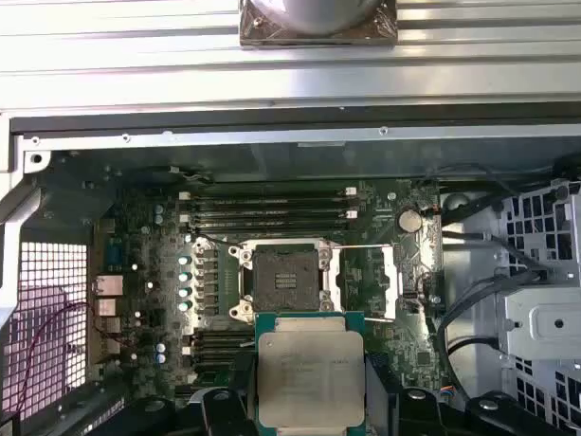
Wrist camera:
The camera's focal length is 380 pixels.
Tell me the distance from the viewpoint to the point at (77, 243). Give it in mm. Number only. 295
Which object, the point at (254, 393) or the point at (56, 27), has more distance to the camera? point at (56, 27)
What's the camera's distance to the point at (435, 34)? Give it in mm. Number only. 374
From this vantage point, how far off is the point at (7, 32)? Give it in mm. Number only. 372
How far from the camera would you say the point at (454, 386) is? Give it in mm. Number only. 322
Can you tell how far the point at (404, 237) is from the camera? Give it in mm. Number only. 343
